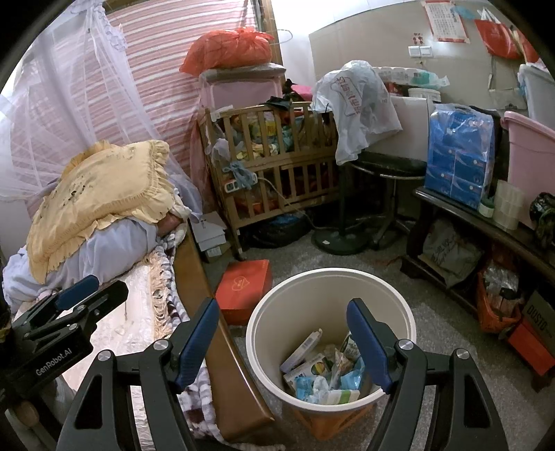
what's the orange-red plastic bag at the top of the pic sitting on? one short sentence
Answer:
It's sitting on a pale pink storage bin.
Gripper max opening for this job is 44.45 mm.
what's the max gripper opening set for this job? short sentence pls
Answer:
The max gripper opening is 44.45 mm.
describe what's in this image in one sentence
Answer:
A cluttered bedroom with a bed on the left, a slatted wooden frame full of stuff at the back, a dark bench on the right, and an open white bin of trash on the floor between black gripper fingers.
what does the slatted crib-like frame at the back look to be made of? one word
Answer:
Wood
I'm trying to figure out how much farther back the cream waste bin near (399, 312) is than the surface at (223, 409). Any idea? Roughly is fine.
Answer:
4 inches
